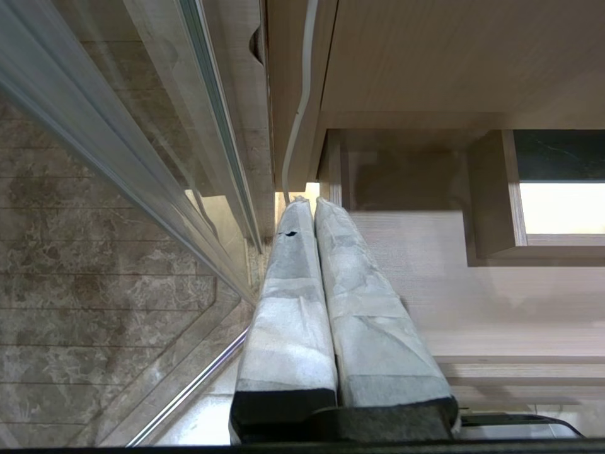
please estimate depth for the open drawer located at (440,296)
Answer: The open drawer located at (440,296) sits about 65.3 cm away.
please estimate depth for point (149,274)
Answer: Point (149,274) sits about 80.6 cm away.
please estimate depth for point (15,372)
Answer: Point (15,372) sits about 73.1 cm away.
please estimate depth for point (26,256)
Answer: Point (26,256) sits about 78.3 cm away.
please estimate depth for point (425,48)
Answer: Point (425,48) sits about 36.3 cm away.
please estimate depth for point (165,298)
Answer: Point (165,298) sits about 79.9 cm away.
